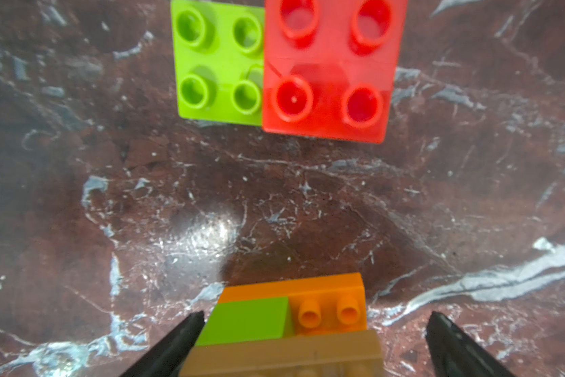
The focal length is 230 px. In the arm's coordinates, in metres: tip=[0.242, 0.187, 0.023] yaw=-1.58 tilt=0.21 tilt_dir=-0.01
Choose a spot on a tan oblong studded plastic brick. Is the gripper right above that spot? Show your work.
Tan oblong studded plastic brick: pixel (327, 367)
Spot straight below the gripper: (316, 324)
Error right in the image ~ 0.004 m
Error up in the image ~ 0.008 m, after correcting for the viewing angle (in raw pixels, the point is below the landing spot)
Image right, in the arm's axes = (cos(yaw), sin(yaw)) = (cos(-1.58), sin(-1.58)) = (-0.009, -1.000)
Image up, in the arm's axes = (-sin(yaw), cos(yaw)) = (1.000, -0.009)
Move = error right * image right + error up * image up = 0.004 * (-0.009, -1.000) + 0.008 * (1.000, -0.009) = (0.008, -0.004) m
Goal = tip + move = (0.242, 0.187) + (0.008, -0.004) = (0.250, 0.183) m
Length of the move = sqrt(0.008**2 + (-0.004)**2) = 0.009 m
Lined up (within 0.02 m)? 0.009 < 0.02, so yes
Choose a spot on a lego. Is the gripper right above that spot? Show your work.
Lego: pixel (332, 34)
Spot straight below the gripper: (316, 324)
Error right in the image ~ 0.003 m
Error up in the image ~ 0.092 m
Image right, in the arm's axes = (cos(yaw), sin(yaw)) = (cos(-1.58), sin(-1.58)) = (-0.009, -1.000)
Image up, in the arm's axes = (-sin(yaw), cos(yaw)) = (1.000, -0.009)
Move = error right * image right + error up * image up = 0.003 * (-0.009, -1.000) + 0.092 * (1.000, -0.009) = (0.092, -0.004) m
Goal = tip + move = (0.242, 0.187) + (0.092, -0.004) = (0.334, 0.183) m
Length of the move = sqrt(0.092**2 + (-0.004)**2) = 0.092 m
Lined up (within 0.02 m)? 0.092 >= 0.02, so no
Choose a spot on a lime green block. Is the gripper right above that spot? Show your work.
Lime green block: pixel (217, 30)
Spot straight below the gripper: (316, 324)
Error right in the image ~ -0.030 m
Error up in the image ~ 0.099 m
Image right, in the arm's axes = (cos(yaw), sin(yaw)) = (cos(-1.58), sin(-1.58)) = (-0.009, -1.000)
Image up, in the arm's axes = (-sin(yaw), cos(yaw)) = (1.000, -0.009)
Move = error right * image right + error up * image up = -0.030 * (-0.009, -1.000) + 0.099 * (1.000, -0.009) = (0.099, 0.029) m
Goal = tip + move = (0.242, 0.187) + (0.099, 0.029) = (0.341, 0.216) m
Length of the move = sqrt(0.099**2 + 0.029**2) = 0.103 m
Lined up (within 0.02 m)? 0.103 >= 0.02, so no
